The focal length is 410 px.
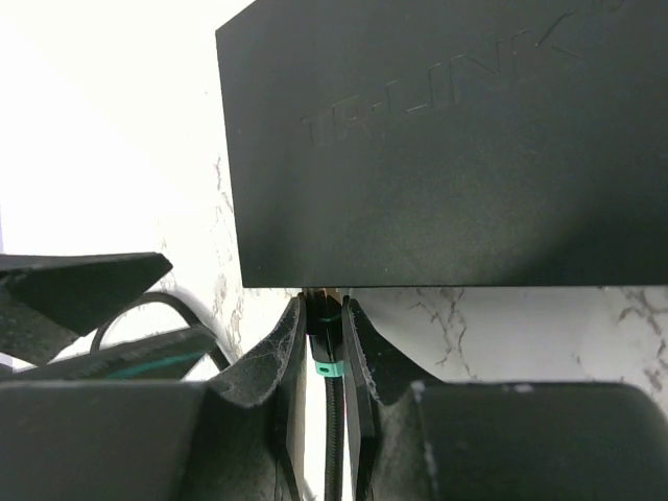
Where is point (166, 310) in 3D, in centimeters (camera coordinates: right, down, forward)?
(-10.3, 3.7, 25.4)

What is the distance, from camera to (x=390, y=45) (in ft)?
0.34

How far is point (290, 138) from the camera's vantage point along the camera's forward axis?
13.1 centimetres

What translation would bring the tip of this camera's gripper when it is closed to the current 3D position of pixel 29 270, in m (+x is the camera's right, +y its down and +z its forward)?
(-0.120, -0.013, 0.014)

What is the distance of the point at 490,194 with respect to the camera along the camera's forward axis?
91mm

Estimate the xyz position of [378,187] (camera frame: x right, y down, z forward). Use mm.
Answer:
(12, -17, 110)

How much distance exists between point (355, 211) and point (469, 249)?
0.04 meters

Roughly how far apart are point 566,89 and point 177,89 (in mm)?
202

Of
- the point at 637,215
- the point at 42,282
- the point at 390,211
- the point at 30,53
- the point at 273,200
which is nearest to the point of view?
the point at 637,215

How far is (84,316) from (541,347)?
18.9cm

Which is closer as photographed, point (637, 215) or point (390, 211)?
point (637, 215)

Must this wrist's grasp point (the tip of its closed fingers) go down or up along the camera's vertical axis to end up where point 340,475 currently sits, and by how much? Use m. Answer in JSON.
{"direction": "down", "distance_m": 0.064}

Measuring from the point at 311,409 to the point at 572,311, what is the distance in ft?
0.37

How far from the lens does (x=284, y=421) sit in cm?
6.3

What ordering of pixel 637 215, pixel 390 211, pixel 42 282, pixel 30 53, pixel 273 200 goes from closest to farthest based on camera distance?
1. pixel 637 215
2. pixel 390 211
3. pixel 273 200
4. pixel 42 282
5. pixel 30 53

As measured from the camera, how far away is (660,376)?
95mm

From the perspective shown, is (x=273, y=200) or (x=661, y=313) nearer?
(x=661, y=313)

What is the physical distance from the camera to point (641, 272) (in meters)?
0.07

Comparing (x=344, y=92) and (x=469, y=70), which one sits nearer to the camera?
(x=469, y=70)

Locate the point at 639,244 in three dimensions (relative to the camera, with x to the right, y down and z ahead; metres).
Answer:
(0.057, -0.001, 0.075)

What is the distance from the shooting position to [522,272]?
88 millimetres

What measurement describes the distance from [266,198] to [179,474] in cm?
11.7

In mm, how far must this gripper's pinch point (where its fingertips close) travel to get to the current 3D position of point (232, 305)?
75

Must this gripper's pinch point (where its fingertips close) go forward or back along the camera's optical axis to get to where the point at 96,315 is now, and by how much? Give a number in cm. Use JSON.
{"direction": "forward", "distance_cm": 4.2}

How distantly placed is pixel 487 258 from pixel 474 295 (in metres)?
0.03

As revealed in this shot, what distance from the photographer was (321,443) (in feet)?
0.57

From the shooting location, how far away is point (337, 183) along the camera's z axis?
120mm
